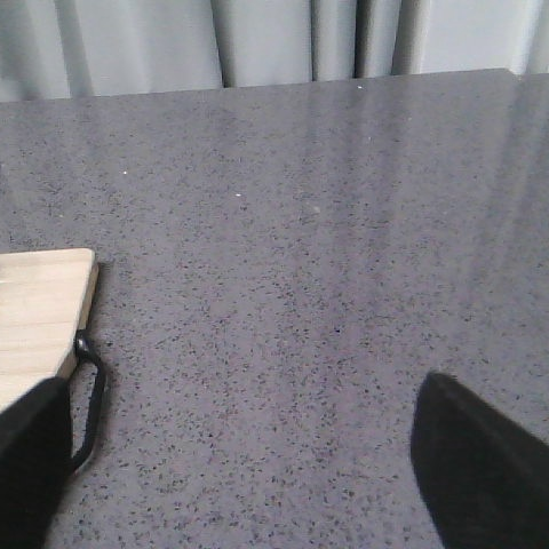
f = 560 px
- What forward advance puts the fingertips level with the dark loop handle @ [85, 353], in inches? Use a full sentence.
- Counting only the direction the gripper points, the dark loop handle @ [85, 353] is ahead of the jaw tips by 7.9 inches.
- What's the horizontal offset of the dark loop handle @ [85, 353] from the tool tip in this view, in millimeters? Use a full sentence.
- The lateral shift required before the jaws line up with the dark loop handle @ [85, 353] is 98 millimeters left.
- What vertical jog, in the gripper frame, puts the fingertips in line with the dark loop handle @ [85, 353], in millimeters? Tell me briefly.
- Shift 100 millimeters down.
